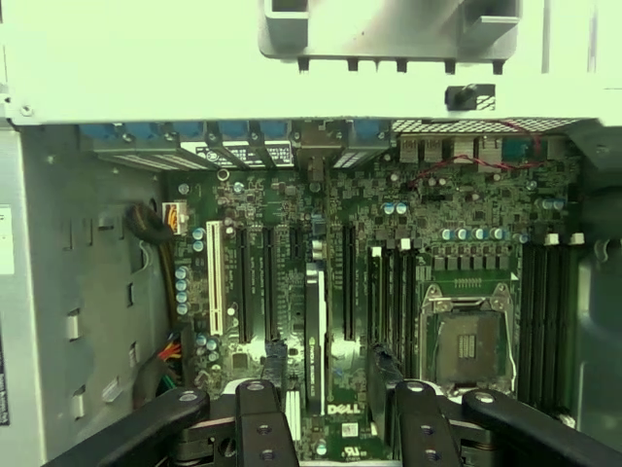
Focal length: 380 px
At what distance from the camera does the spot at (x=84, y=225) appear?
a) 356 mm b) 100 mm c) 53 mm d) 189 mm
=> d
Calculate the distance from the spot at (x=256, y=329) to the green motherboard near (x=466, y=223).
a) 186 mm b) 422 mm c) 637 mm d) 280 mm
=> a
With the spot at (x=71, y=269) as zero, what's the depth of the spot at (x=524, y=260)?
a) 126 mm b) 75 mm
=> a
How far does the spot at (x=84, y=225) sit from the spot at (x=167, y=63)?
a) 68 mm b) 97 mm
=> b
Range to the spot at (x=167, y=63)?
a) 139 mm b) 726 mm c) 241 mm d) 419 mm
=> a
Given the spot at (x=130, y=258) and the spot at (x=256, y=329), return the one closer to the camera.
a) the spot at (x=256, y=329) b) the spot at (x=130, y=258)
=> b
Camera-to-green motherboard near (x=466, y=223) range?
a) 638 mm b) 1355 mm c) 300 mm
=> c
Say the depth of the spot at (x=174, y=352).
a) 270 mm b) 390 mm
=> a
